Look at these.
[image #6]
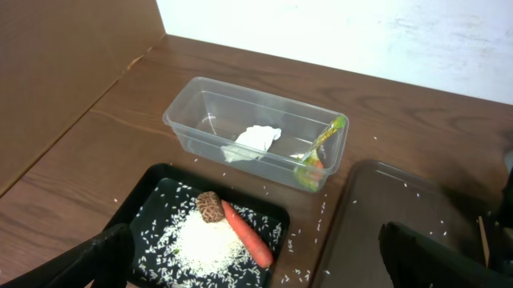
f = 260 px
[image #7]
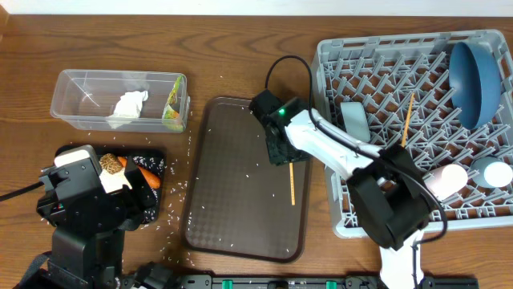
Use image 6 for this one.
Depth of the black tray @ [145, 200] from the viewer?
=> 18.4 inches
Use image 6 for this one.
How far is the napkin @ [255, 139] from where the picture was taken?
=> 20.8 inches
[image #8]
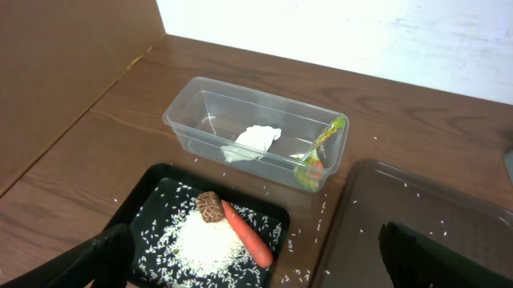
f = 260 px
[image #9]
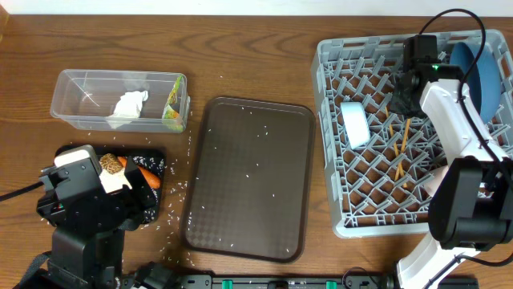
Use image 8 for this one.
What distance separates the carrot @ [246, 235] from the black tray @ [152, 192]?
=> 7.7 inches
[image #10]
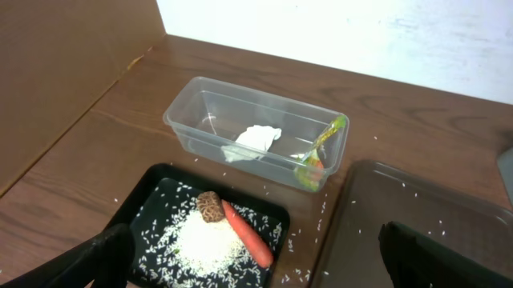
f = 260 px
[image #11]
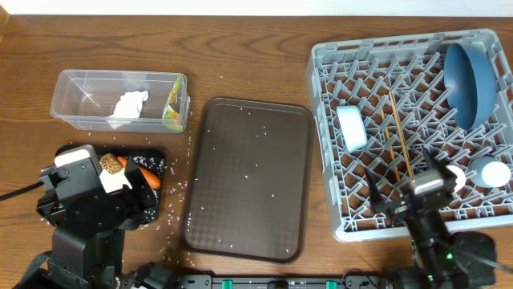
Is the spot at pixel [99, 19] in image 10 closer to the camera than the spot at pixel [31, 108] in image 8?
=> no
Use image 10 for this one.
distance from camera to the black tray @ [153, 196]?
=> 18.7 inches
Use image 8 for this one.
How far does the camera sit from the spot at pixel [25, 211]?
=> 18.5 inches
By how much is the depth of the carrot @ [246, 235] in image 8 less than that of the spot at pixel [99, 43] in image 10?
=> 7.5 inches
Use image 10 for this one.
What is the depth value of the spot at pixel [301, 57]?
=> 27.8 inches
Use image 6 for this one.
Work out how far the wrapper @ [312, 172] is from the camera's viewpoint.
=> 16.4 inches
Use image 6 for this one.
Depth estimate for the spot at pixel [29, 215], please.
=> 18.3 inches
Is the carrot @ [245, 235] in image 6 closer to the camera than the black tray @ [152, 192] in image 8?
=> yes
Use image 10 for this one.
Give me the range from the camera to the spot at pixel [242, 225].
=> 16.7 inches
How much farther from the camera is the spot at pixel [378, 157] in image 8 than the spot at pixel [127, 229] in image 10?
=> 17.1 inches
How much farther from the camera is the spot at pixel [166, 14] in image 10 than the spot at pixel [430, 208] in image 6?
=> 11.4 inches
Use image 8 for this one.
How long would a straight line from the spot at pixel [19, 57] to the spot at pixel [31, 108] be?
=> 3.7 inches
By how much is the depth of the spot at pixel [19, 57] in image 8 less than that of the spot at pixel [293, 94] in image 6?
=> 6.9 inches
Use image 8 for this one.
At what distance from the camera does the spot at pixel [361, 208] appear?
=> 18.2 inches
